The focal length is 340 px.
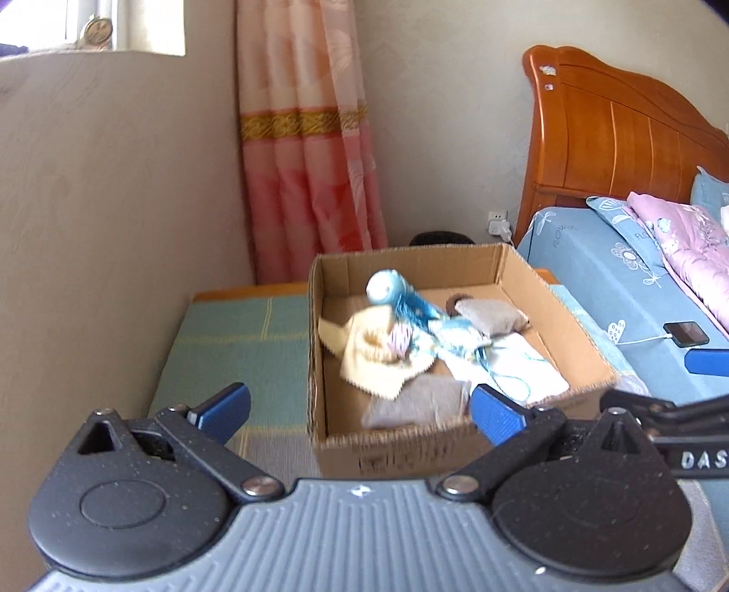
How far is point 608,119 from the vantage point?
87.5 centimetres

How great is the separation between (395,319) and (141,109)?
1.284 ft

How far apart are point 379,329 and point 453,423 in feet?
0.532

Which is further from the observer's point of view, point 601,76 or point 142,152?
point 601,76

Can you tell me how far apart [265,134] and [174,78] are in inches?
13.23

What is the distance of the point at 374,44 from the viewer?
86.8cm

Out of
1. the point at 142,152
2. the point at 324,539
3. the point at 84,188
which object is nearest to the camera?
the point at 324,539

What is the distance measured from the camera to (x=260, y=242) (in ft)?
2.628

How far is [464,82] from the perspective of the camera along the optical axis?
95.4cm

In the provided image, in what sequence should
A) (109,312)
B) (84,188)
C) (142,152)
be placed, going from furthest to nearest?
(142,152), (109,312), (84,188)

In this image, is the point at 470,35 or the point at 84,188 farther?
the point at 470,35

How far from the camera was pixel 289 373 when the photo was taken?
343mm

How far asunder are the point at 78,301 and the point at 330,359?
249mm

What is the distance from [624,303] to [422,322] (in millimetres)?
641

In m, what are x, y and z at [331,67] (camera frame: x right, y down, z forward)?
(-0.064, -0.531, 0.619)

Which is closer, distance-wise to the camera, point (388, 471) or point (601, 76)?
point (388, 471)

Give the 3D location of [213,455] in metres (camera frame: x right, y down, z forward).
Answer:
(-0.034, 0.035, 0.069)

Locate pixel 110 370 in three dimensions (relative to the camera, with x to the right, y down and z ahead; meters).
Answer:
(-0.236, 0.061, 0.253)

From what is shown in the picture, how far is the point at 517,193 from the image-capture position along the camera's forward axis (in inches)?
47.77

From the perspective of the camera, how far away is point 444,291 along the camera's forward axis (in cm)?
43.6

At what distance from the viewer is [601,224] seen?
0.935 metres

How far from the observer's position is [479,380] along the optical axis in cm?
29.7

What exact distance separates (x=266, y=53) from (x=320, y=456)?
771mm
